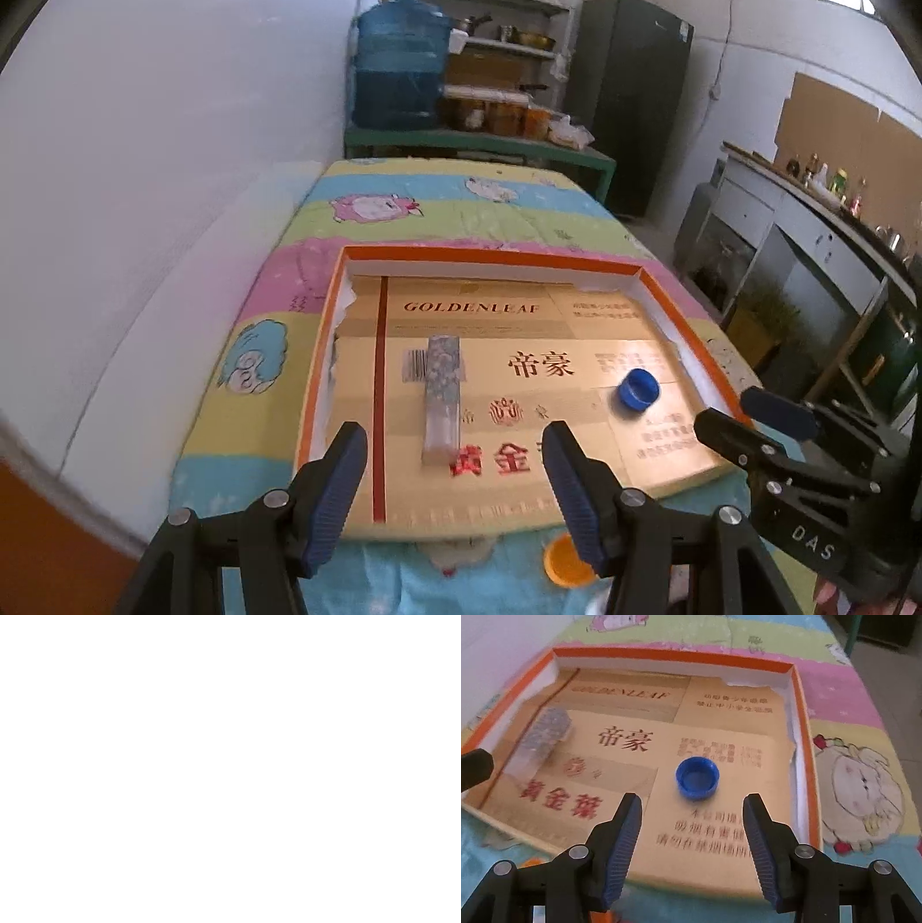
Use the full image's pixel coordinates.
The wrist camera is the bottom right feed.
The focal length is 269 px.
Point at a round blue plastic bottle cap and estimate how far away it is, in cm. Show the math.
Pixel: (698, 777)
Edge pixels: (697, 756), (697, 801)
Size in pixels = 801 − 756 = 45 px
True size ≈ 3.2 cm
Distance = focal length × true size / size in pixels = 269 × 3.2 / 45 = 19.1 cm
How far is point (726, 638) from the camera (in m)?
0.380
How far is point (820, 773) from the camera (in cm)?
20.7
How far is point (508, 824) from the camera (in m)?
0.167
